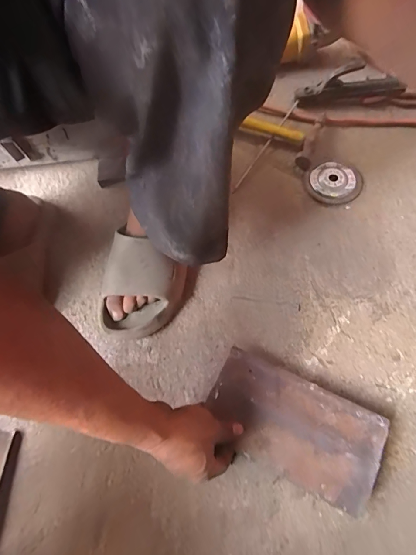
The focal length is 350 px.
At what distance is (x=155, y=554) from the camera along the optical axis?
0.413 metres

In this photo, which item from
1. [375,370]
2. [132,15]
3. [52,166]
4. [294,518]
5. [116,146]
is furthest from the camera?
[52,166]

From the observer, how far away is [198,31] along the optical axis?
181 millimetres

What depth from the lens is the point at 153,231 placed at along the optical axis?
1.484 ft

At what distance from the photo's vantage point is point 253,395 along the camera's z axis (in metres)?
0.448

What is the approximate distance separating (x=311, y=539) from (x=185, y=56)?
49.9 cm

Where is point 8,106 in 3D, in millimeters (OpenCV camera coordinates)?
(-213, -183, 380)

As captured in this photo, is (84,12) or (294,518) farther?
(294,518)

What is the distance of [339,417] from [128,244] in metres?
0.358

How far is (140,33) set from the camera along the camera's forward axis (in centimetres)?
18.5

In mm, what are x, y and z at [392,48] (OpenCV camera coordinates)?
(93, -115, 174)

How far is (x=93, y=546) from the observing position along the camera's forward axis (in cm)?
42.1

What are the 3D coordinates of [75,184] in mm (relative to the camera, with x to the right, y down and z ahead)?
(-236, -166, 630)

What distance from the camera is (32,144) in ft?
1.855

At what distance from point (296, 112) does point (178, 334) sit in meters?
0.458

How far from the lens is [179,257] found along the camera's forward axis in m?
0.441

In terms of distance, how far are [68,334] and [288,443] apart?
11.49 inches

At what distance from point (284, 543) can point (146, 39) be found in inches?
19.94

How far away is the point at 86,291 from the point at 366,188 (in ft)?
1.588

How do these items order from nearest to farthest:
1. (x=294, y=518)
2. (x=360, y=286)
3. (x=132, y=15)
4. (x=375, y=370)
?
(x=132, y=15) → (x=294, y=518) → (x=375, y=370) → (x=360, y=286)

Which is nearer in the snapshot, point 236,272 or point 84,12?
point 84,12

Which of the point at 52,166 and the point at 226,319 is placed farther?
the point at 52,166

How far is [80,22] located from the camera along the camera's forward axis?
191 mm
